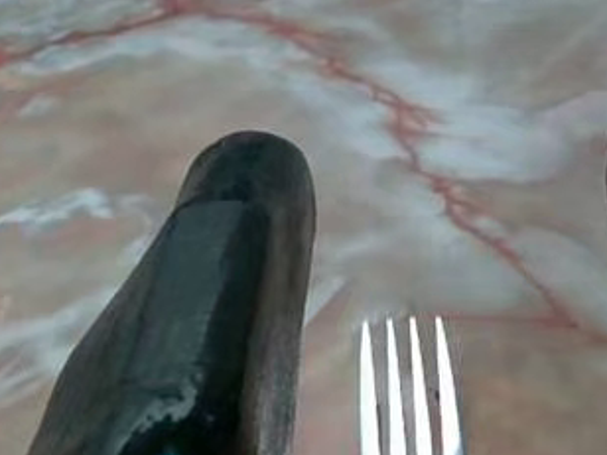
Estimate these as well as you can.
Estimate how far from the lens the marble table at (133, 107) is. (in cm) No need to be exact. 36
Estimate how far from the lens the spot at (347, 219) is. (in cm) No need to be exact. 27
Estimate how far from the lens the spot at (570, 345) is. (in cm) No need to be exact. 21
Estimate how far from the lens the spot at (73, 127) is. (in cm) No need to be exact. 35
